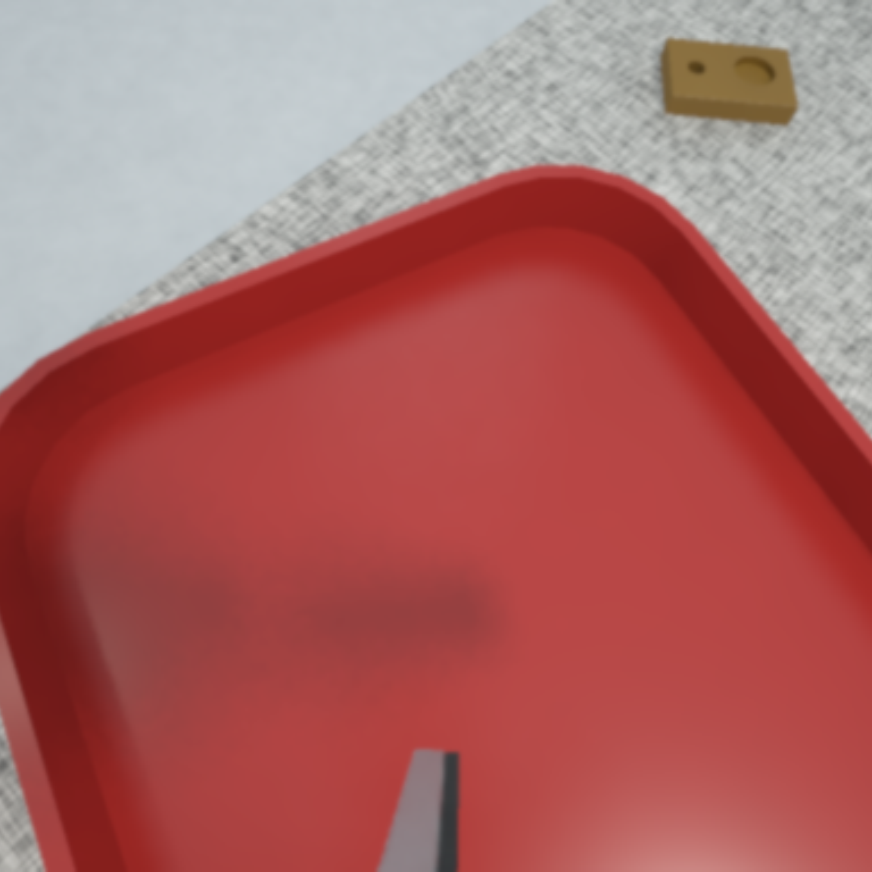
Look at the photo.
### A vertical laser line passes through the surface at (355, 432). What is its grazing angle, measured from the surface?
Around 90°.

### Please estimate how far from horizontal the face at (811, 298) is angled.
Around 0°.

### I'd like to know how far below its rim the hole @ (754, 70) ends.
Around 0.4 centimeters.

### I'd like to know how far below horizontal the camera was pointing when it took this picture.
Around 66°.

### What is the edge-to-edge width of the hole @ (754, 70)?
Around 2.1 centimeters.

